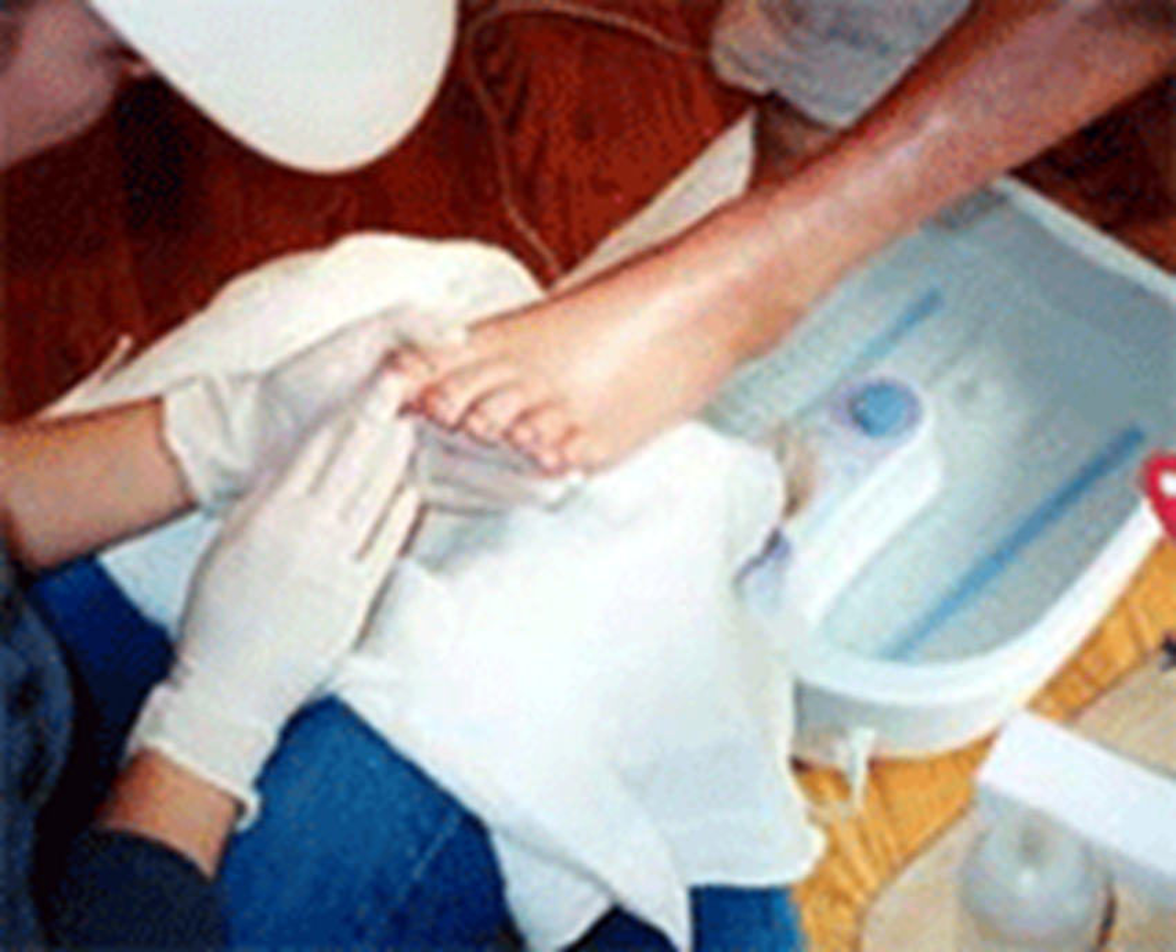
Is the spot at <281, 11> less than 0.6 meters out from the lens?
Answer:
no
In the actual world, the small blue cap at <884, 408> is how far from the white latex glove at <285, 595>, in m? Roughly is fine.
Answer:
0.4
Would you say the white latex glove at <285, 595> is behind the small blue cap at <884, 408>, depth-wise, from the camera's view?
Answer:
no
Range to the spot at <515, 799>, in m? Roughly is fine.
Answer:
1.3
what's the real distance the spot at <281, 11> to the spot at <354, 545>
I need it in m. Roughly is fine.
Answer:
0.3
Give me the range from the camera to the spot at <262, 695>. I need it in m. Roughly is fine.
Answer:
1.3
Give me the range from the camera to the spot at <354, 545>. I need it in m. Roughly is fine.
Answer:
1.3
